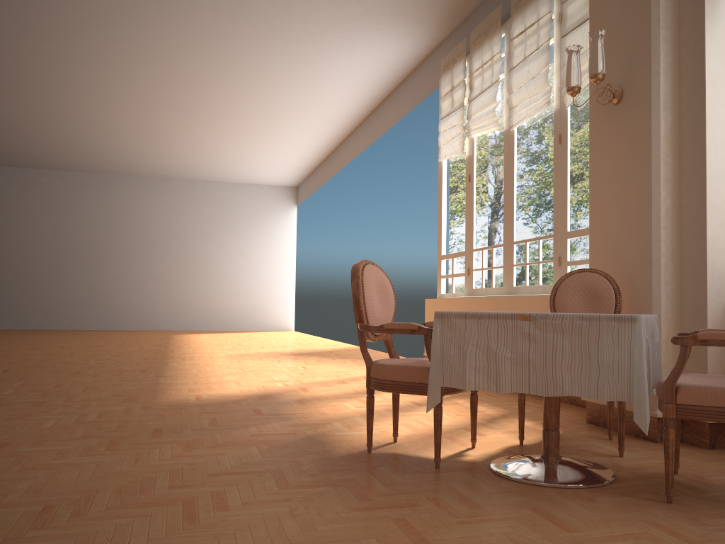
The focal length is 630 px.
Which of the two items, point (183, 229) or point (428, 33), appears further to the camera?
point (183, 229)

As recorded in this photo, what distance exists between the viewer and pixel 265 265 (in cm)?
1714

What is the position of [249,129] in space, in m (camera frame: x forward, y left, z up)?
(11.87, 2.13, 2.83)

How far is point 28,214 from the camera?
15.6 meters

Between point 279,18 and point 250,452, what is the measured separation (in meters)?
5.77

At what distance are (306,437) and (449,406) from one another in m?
1.46

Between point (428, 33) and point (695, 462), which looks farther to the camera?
point (428, 33)

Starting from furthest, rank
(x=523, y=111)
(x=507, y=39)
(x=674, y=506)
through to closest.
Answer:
(x=507, y=39), (x=523, y=111), (x=674, y=506)

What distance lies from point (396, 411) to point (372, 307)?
581 millimetres

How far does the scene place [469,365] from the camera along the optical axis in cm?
246

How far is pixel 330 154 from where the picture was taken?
13.6 meters

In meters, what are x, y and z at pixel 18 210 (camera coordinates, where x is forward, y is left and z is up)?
(15.51, 8.49, 1.70)

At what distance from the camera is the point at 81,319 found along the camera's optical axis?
15.8 meters

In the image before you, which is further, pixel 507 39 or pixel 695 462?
pixel 507 39

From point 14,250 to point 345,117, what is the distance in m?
9.61

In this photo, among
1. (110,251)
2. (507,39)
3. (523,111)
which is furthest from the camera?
(110,251)

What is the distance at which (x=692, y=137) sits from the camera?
3.32 m

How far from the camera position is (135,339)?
1199cm

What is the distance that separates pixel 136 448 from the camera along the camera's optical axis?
9.84 feet

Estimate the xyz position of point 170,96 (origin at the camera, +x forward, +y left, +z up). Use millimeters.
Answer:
(10038, 3074, 2924)

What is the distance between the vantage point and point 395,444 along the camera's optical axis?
10.4ft

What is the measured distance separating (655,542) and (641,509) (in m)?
0.33

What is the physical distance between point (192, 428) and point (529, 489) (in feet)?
6.33
